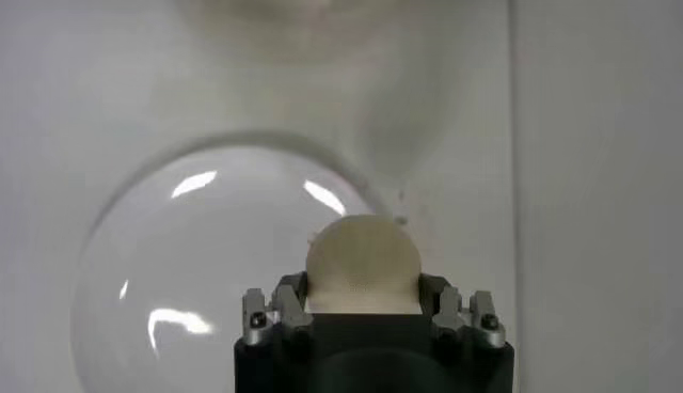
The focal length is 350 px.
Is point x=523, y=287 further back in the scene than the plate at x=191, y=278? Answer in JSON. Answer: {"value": true}
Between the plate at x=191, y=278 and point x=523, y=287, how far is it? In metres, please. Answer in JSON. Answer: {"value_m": 0.373}
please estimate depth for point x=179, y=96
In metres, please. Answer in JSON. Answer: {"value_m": 0.356}
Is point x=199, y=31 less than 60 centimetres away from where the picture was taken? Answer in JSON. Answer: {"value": true}
